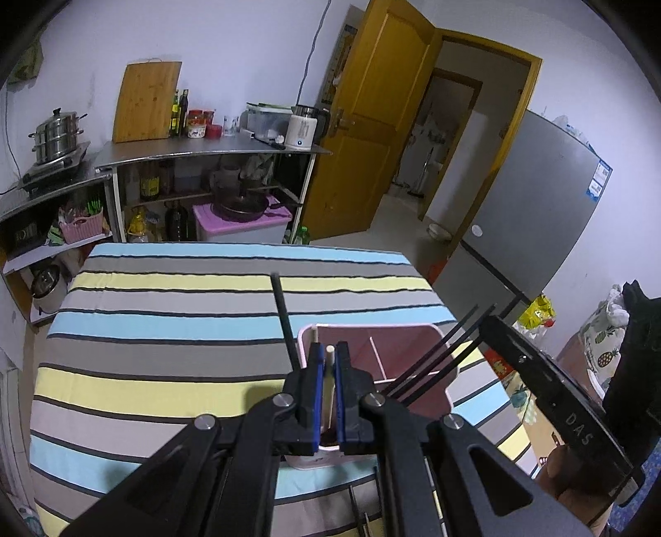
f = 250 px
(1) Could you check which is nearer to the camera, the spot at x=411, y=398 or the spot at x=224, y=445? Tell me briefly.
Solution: It looks like the spot at x=224, y=445 is nearer.
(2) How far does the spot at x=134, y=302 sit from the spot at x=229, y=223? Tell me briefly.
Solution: Roughly 39.1 in in a straight line.
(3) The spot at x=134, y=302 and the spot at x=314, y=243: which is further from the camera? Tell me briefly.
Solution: I think the spot at x=314, y=243.
